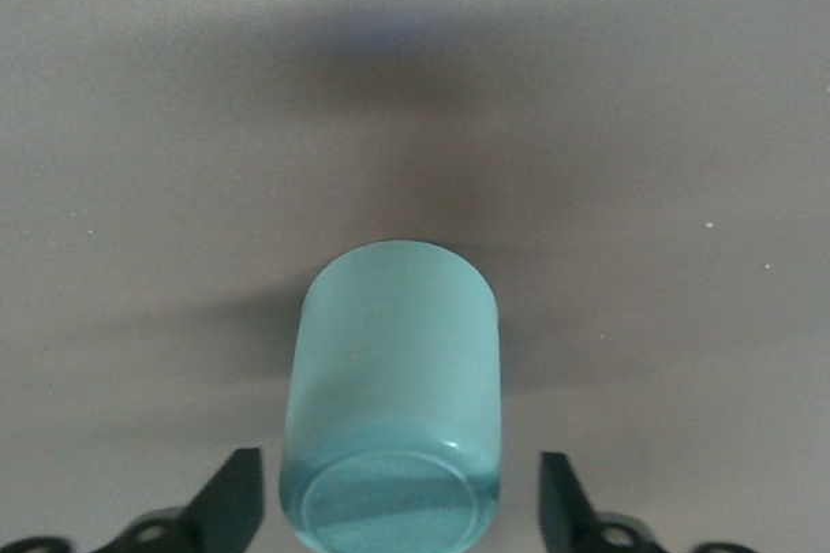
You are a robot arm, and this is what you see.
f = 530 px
Right now, the light blue cup seen at (389, 479) is 39mm from the gripper tips.
